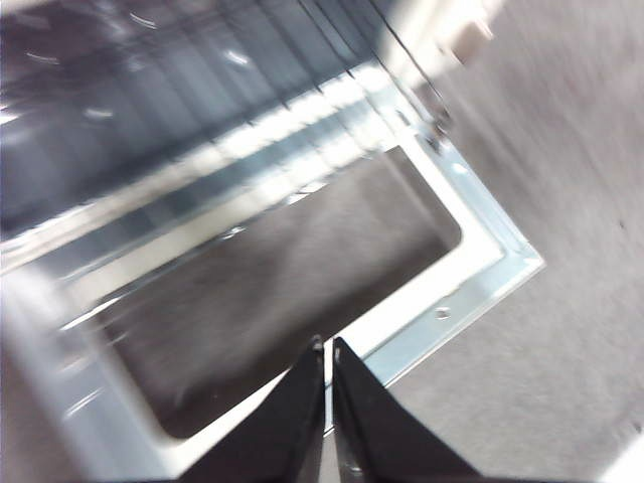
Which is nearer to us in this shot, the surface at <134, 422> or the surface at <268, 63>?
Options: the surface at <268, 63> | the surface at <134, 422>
the surface at <134, 422>
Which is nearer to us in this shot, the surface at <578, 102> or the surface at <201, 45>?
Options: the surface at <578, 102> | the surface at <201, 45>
the surface at <201, 45>
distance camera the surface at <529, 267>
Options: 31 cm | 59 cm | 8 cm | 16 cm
31 cm
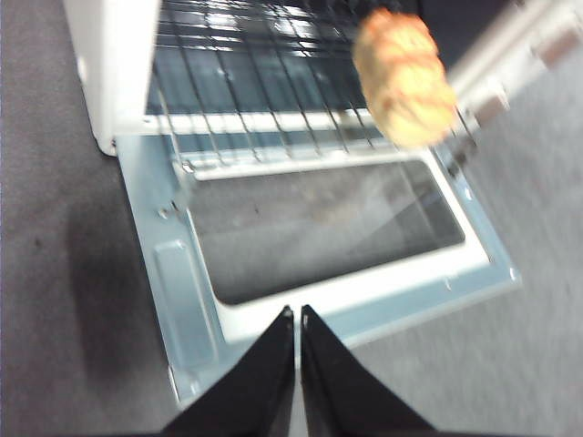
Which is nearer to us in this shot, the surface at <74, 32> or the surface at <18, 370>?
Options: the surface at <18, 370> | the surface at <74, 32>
the surface at <18, 370>
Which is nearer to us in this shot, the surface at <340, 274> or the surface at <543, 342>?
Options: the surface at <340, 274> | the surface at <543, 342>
the surface at <340, 274>
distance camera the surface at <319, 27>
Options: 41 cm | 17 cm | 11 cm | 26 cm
41 cm
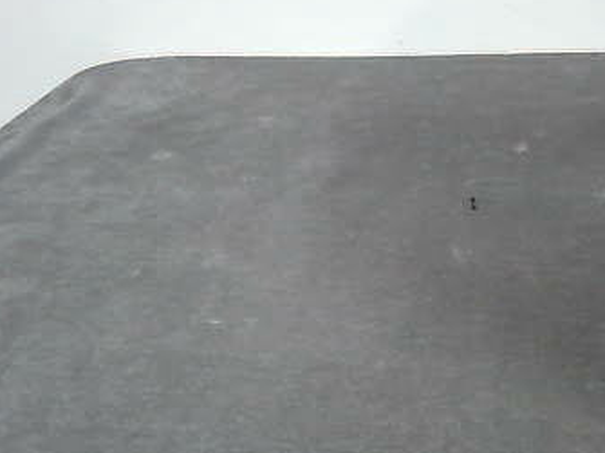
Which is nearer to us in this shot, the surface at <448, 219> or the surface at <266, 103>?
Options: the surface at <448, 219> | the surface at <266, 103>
the surface at <448, 219>
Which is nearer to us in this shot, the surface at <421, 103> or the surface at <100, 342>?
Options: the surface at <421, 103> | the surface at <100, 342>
the surface at <100, 342>
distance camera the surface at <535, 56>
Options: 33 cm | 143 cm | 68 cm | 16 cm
68 cm
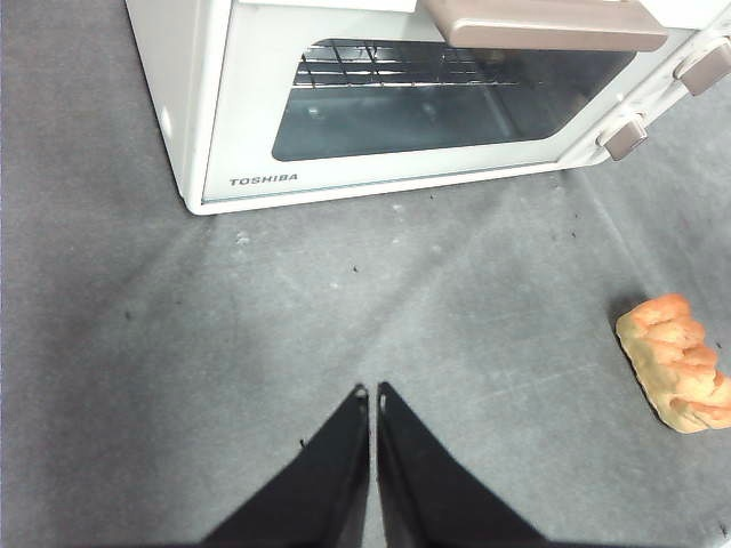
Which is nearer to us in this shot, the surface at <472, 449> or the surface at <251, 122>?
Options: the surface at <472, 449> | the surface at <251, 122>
the surface at <251, 122>
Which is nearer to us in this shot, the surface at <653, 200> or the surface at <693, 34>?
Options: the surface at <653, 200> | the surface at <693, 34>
the surface at <693, 34>
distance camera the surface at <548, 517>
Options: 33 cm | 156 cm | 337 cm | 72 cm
33 cm
